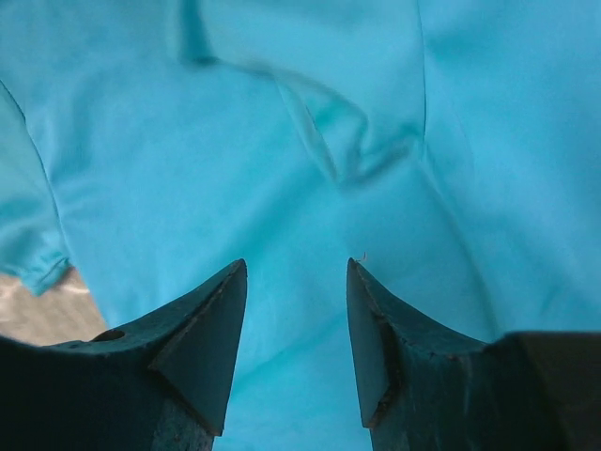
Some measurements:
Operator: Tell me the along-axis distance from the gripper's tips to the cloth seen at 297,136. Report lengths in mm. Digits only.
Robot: 84
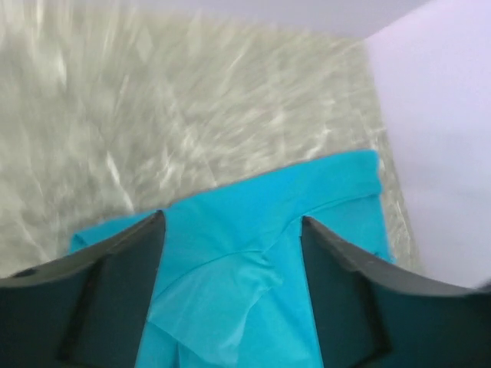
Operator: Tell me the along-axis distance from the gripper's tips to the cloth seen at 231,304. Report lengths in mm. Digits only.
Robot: 41
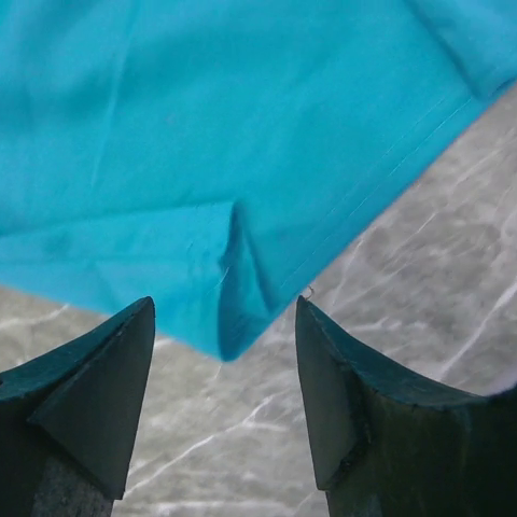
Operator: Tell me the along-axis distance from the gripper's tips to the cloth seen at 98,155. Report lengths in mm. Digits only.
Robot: 86
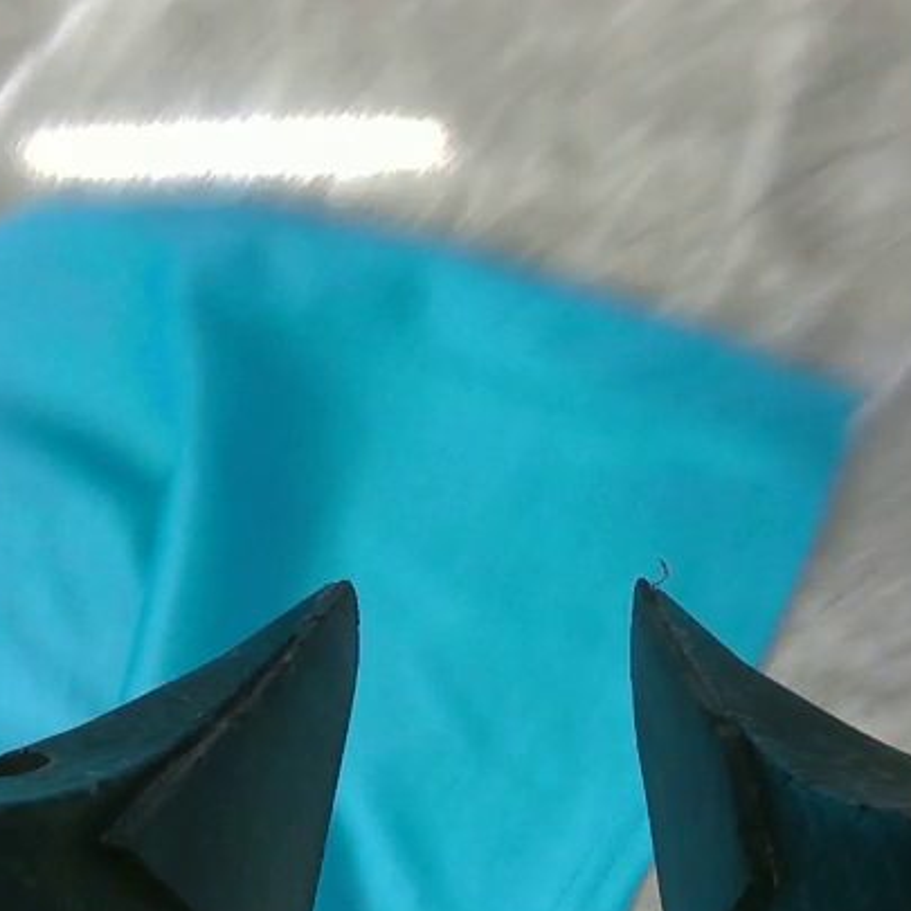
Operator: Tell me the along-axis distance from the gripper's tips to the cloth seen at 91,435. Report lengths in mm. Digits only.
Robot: 84
